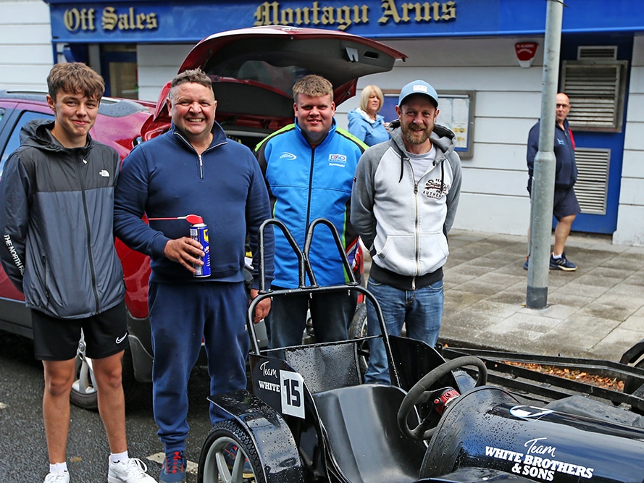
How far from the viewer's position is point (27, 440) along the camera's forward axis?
4.42 meters

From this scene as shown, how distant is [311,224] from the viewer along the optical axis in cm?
370

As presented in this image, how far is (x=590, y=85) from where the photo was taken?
1007 centimetres

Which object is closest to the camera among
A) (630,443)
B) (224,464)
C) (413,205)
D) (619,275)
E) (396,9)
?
(630,443)

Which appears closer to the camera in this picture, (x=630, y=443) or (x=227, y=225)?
(x=630, y=443)

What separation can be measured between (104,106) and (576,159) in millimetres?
7147

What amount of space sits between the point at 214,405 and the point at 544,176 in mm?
4312

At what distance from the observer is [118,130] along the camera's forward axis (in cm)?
481

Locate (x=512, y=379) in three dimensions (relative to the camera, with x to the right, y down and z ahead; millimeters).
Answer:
(1092, 789, 4411)

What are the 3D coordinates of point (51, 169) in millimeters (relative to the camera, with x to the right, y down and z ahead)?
(-1247, -330, 3511)

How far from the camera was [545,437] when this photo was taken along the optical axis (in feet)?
8.59

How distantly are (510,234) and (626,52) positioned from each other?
2.79 metres

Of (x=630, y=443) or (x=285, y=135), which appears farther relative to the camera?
(x=285, y=135)

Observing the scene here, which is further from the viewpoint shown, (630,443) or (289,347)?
(289,347)

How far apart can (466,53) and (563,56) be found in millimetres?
1291

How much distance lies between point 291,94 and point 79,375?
2360 millimetres

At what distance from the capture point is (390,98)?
11305mm

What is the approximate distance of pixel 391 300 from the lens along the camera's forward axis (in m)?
4.12

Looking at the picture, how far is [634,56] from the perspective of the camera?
9542 mm

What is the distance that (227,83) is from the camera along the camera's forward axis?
4.92 meters

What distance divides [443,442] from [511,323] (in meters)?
4.02

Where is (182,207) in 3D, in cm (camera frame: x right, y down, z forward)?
(-67, -16, 368)

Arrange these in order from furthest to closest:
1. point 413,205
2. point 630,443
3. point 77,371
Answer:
point 77,371 → point 413,205 → point 630,443
